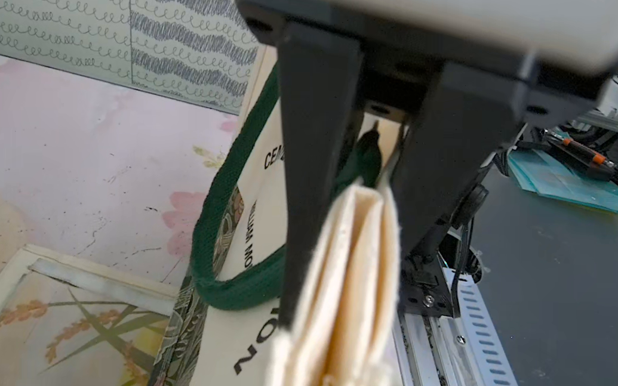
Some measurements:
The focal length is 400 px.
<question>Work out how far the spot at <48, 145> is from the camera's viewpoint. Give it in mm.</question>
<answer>Its depth is about 484 millimetres.</answer>
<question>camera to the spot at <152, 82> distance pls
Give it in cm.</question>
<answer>About 71.7 centimetres.</answer>
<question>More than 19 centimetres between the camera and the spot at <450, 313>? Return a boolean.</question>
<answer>true</answer>
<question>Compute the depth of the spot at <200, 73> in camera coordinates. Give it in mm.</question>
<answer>The depth is 707 millimetres.</answer>
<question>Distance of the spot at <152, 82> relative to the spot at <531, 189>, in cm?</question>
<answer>Around 69.1 centimetres.</answer>
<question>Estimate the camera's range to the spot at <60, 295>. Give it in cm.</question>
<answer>Its depth is about 30.7 centimetres.</answer>
